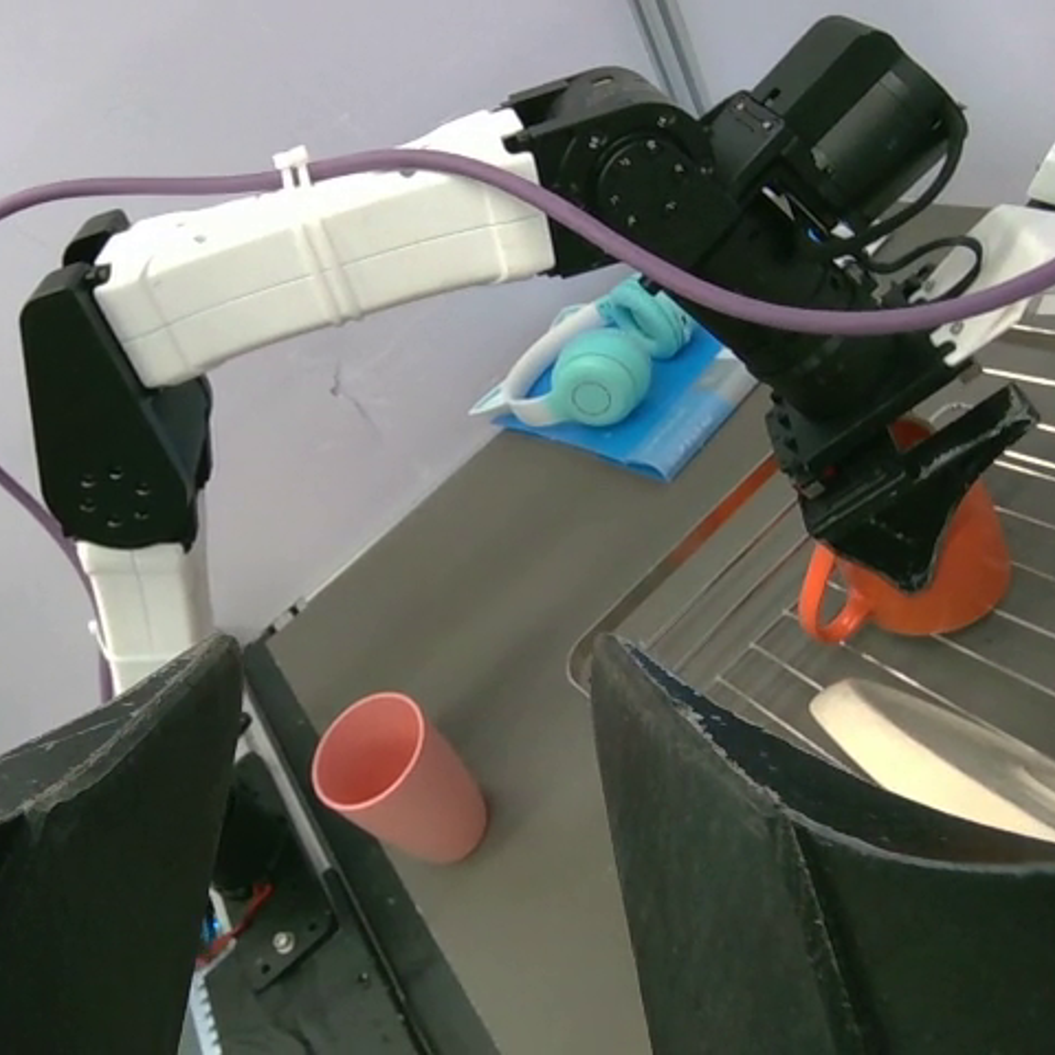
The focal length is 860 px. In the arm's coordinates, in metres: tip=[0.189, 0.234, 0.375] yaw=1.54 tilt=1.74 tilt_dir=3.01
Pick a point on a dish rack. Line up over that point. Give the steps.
Dish rack: pixel (1045, 671)
Spot straight below the gripper: below the picture
Offset right in the picture ~ 0.176 m
Offset up in the picture ~ 0.195 m
Picture right, in the arm's axes = (cos(yaw), sin(yaw)) = (cos(1.54), sin(1.54)) = (0.031, 1.000)
Picture up, in the arm's axes = (-sin(yaw), cos(yaw)) = (-1.000, 0.031)
Move = offset right * picture right + offset up * picture up = 0.176 * (0.031, 1.000) + 0.195 * (-1.000, 0.031) = (-0.190, 0.182) m
Target = tip + move = (0.189, 0.234) + (-0.190, 0.182) = (-0.001, 0.416) m
Distance to move = sqrt((-0.190)**2 + 0.182**2) = 0.263 m
Lined up before the move (within 0.02 m)? 0.263 >= 0.02, so no
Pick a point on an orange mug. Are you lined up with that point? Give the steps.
Orange mug: pixel (968, 587)
Spot straight below the gripper: below the picture
Offset right in the picture ~ 0.158 m
Offset up in the picture ~ 0.226 m
Picture right, in the arm's axes = (cos(yaw), sin(yaw)) = (cos(1.54), sin(1.54)) = (0.031, 1.000)
Picture up, in the arm's axes = (-sin(yaw), cos(yaw)) = (-1.000, 0.031)
Move = offset right * picture right + offset up * picture up = 0.158 * (0.031, 1.000) + 0.226 * (-1.000, 0.031) = (-0.221, 0.165) m
Target = tip + move = (0.189, 0.234) + (-0.221, 0.165) = (-0.032, 0.399) m
Distance to move = sqrt((-0.221)**2 + 0.165**2) = 0.276 m
Lined up (within 0.02 m)? 0.276 >= 0.02, so no
